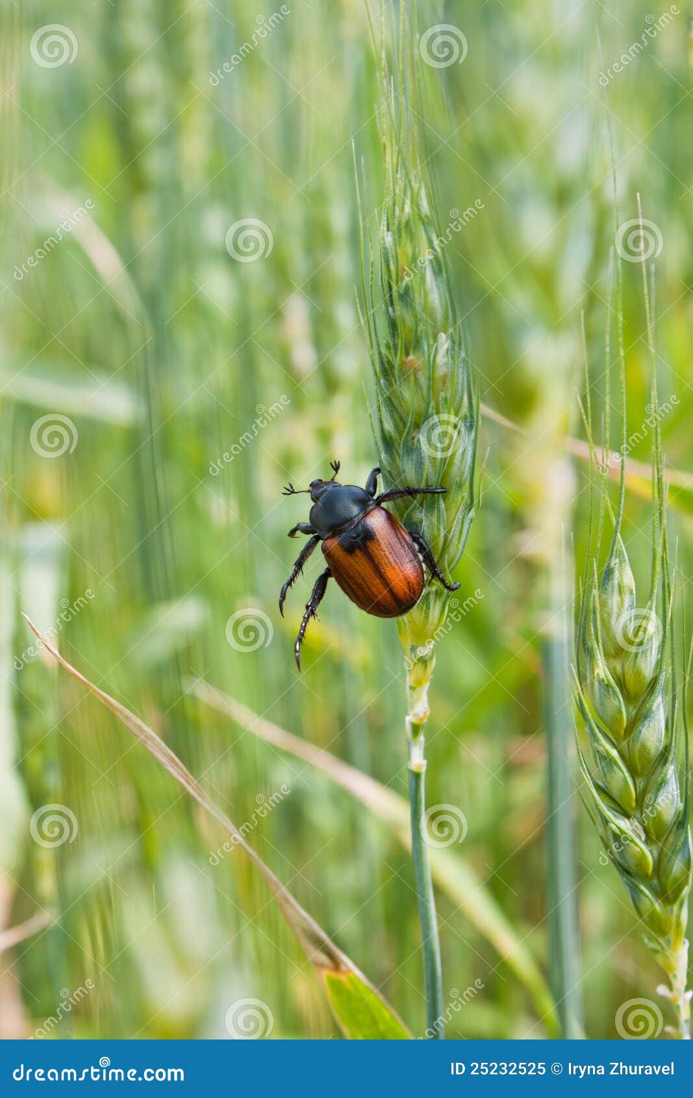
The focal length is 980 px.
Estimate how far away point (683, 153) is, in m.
0.12
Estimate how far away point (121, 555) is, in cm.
10.7
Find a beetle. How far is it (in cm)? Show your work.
Position in the image: (362, 549)
Opposite edges: (319, 481), (402, 612)
Span in pixels = √((402 - 319)² + (612 - 481)²) = 155 px
Physical span ≈ 1.4 cm
Distance = focal length · physical span / span in pixels = 980 · 1.4 / 155 = 8.9 cm
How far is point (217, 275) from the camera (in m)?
0.11
